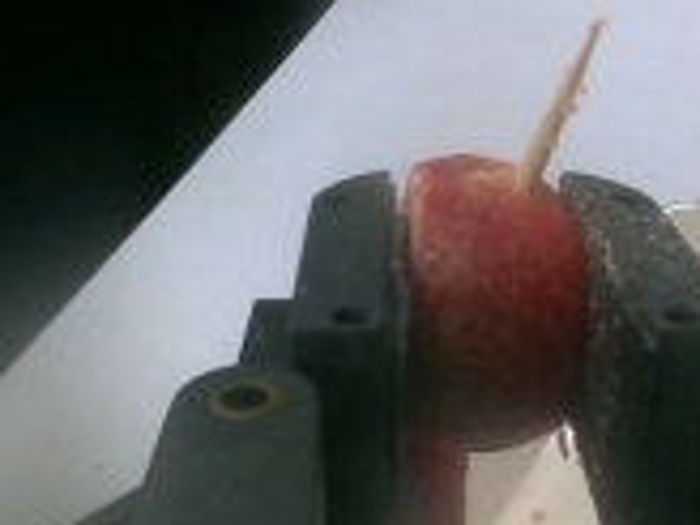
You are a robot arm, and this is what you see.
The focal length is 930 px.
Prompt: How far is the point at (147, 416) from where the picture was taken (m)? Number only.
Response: 0.377

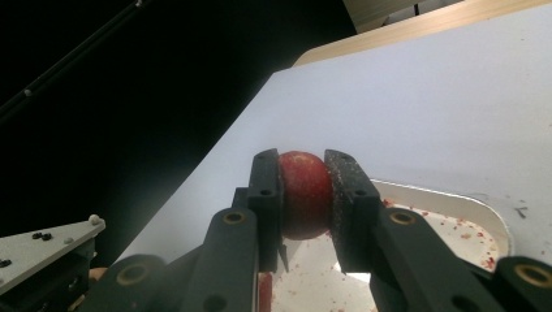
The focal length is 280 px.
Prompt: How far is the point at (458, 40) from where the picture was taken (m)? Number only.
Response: 0.301

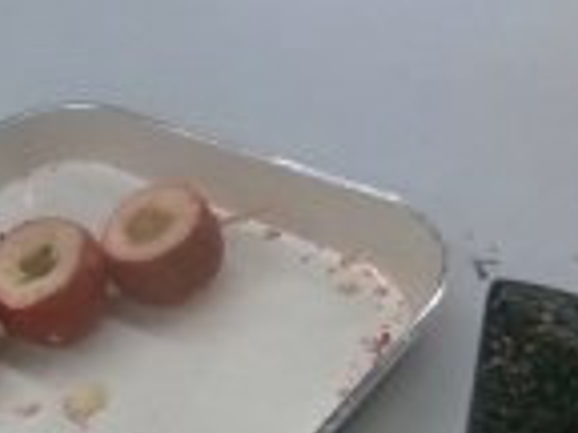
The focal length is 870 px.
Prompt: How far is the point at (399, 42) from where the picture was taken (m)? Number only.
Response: 0.320

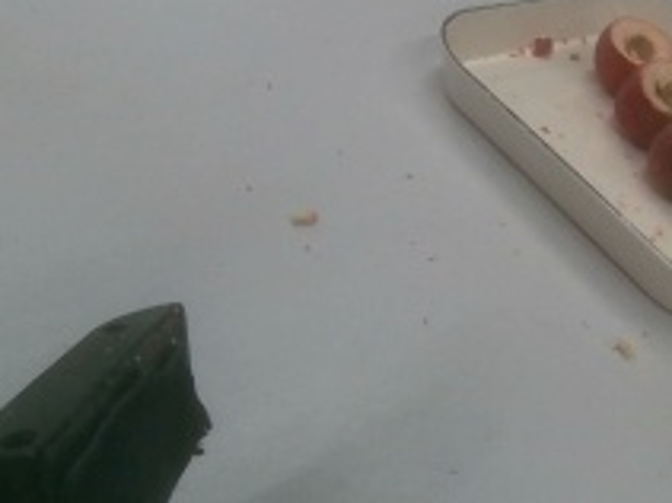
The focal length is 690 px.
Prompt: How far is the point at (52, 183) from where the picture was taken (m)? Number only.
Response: 0.181

